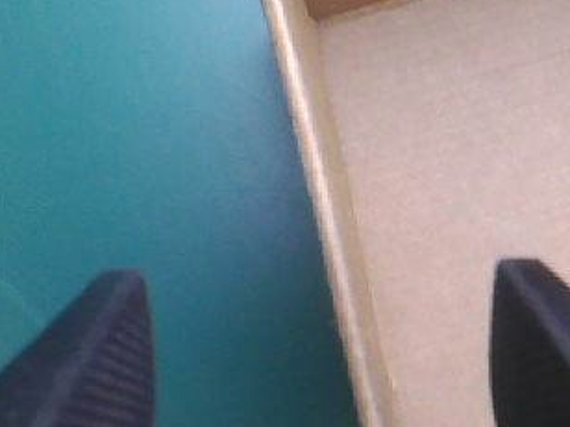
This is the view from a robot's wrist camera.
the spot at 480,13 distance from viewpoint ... 28 cm
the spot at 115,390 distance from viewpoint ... 10 cm
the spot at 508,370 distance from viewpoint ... 11 cm
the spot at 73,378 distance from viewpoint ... 9 cm
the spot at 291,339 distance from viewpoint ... 29 cm
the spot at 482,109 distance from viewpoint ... 28 cm
